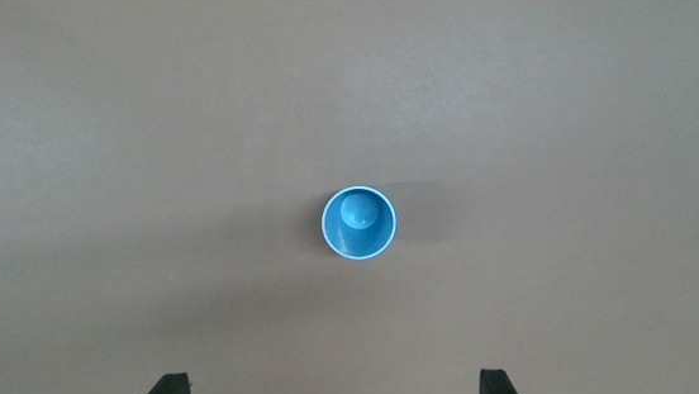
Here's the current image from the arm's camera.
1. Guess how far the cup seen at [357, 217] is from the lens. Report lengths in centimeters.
60.5 cm
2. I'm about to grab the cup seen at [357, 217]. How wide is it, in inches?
3.4 in
